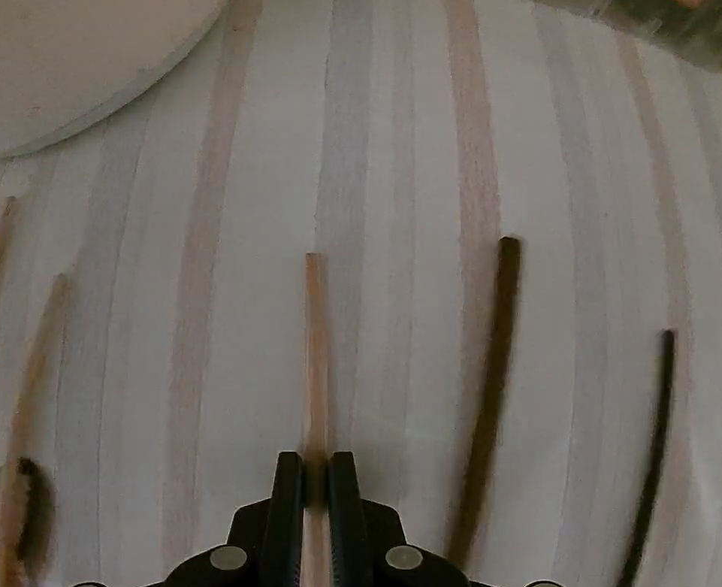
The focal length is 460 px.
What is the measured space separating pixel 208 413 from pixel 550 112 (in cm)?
12.8

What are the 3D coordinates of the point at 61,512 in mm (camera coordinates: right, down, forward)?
(-83, 59, 99)

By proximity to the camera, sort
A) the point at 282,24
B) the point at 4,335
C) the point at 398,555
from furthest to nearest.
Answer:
the point at 282,24, the point at 4,335, the point at 398,555

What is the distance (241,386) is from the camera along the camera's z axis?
4.18 inches

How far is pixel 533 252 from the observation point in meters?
0.12

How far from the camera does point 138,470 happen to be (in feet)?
0.34

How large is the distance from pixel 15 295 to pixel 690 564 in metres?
0.23

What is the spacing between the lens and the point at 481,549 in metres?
0.10

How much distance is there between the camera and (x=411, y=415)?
11.0 centimetres

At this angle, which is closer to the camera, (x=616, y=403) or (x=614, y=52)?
(x=616, y=403)

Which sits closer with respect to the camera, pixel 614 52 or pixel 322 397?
pixel 322 397

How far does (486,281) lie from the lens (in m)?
0.12

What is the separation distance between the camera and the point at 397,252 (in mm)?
116

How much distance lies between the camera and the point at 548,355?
0.375ft

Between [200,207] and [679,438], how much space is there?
15.2 centimetres

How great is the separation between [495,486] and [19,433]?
0.13m

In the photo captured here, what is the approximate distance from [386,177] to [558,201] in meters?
0.05

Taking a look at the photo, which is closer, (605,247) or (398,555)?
(398,555)

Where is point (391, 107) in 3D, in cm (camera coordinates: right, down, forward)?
(0.9, -5.2, 12.2)

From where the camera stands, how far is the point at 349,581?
6.9 cm

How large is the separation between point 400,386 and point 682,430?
0.09 m

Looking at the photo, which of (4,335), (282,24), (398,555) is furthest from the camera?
(282,24)

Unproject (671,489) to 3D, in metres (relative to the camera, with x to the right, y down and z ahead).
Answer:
(0.097, 0.055, 0.109)
